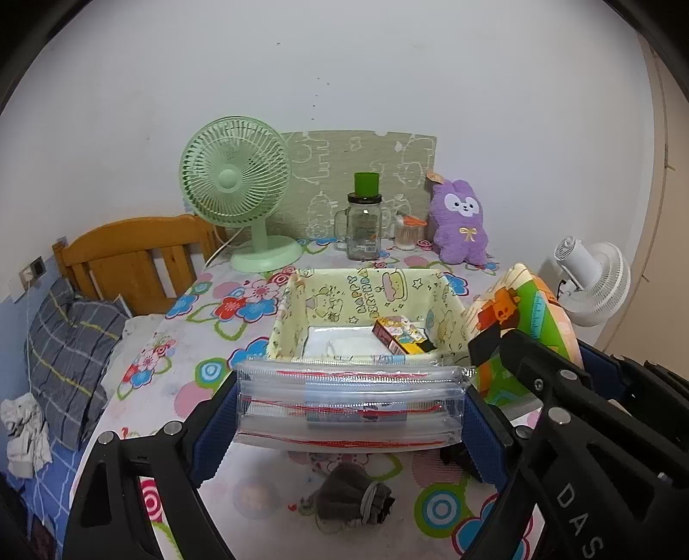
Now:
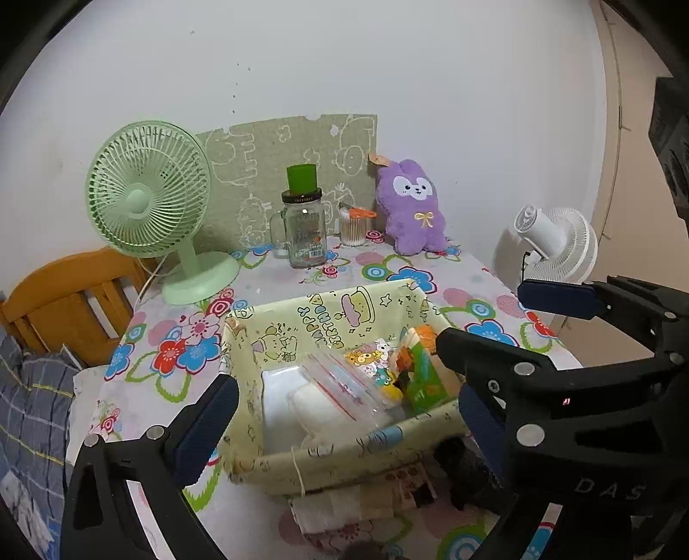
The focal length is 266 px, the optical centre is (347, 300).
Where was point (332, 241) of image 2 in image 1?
[387, 244]
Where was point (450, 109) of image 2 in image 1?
[502, 137]
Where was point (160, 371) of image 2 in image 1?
[220, 317]
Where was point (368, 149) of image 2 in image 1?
[426, 167]
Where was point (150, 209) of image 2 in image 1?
[238, 187]
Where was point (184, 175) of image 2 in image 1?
[270, 165]
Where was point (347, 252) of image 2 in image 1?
[398, 253]
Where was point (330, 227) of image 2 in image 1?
[387, 231]
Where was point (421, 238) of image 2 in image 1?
[463, 250]
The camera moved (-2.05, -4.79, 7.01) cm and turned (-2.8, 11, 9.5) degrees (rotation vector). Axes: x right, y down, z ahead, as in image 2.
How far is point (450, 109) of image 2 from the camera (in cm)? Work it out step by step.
Same point in image 1: (502, 137)
Lens distortion: too large to triangulate
Depth by eye ≈ 48.8 cm
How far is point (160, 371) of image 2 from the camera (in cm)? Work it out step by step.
Same point in image 1: (220, 317)
Lens distortion: too large to triangulate
Depth by eye ≈ 29.4 cm
